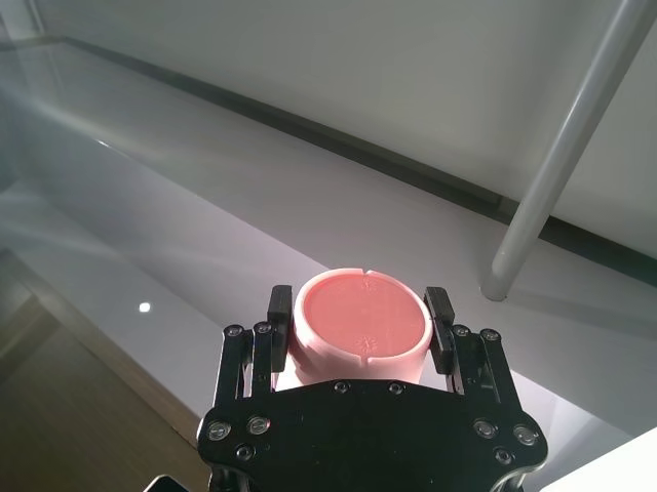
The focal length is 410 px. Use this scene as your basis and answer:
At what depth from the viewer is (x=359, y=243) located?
84.9cm

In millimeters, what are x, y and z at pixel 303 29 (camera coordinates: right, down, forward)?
(-66, -533, 966)

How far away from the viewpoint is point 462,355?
0.479ft

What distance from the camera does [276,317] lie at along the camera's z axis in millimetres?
161

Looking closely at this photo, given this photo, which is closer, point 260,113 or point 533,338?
point 533,338

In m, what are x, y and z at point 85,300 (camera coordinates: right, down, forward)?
(-0.878, 0.180, 1.437)

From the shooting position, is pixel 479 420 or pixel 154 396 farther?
pixel 154 396

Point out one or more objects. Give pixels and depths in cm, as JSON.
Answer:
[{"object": "white pole", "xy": [570, 153], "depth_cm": 55.9}, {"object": "cup", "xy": [360, 325], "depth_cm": 15.7}]

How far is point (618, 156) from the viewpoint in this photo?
70.7 cm

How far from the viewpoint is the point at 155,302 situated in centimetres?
140.4

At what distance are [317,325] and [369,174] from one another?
36.84 inches

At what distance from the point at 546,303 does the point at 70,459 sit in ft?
4.220

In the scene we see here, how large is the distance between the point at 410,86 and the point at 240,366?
2.830ft

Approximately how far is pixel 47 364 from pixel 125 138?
0.789m

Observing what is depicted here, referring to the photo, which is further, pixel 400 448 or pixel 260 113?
pixel 260 113

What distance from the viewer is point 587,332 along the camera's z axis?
0.707 metres

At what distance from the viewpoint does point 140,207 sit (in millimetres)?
1176

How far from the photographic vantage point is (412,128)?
0.932m
